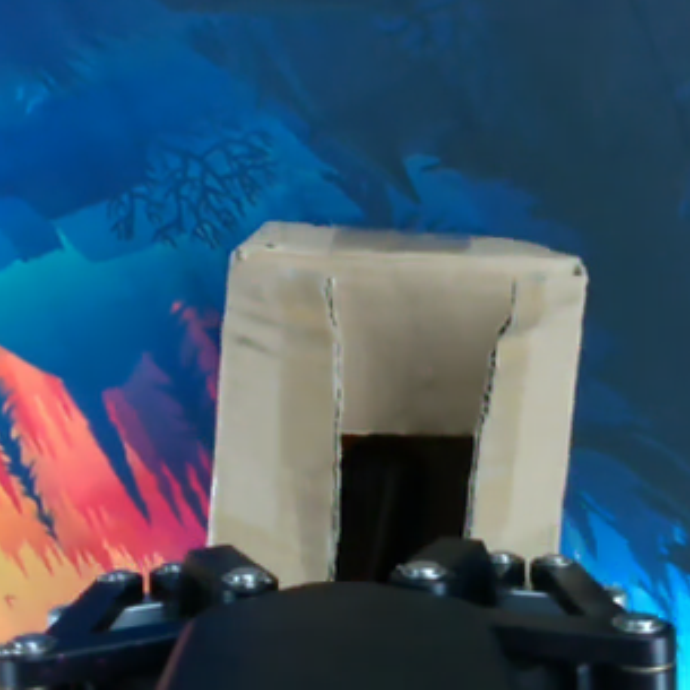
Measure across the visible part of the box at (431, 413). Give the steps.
Actual size ≈ 10.9 cm
Edges: (220, 399), (572, 424)
Size in pixels = √((572 - 220)² + (424 - 399)²) = 353 px
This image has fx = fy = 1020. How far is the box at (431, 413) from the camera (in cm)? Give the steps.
Depth = focal length · actual size / size in pixels = 1020 · 10.9 / 353 = 31.5 cm
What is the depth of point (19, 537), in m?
0.47
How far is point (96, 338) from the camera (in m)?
0.46
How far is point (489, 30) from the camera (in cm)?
43.7
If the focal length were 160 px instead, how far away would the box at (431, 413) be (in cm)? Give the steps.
Depth = focal length · actual size / size in pixels = 160 · 10.9 / 353 = 4.9 cm
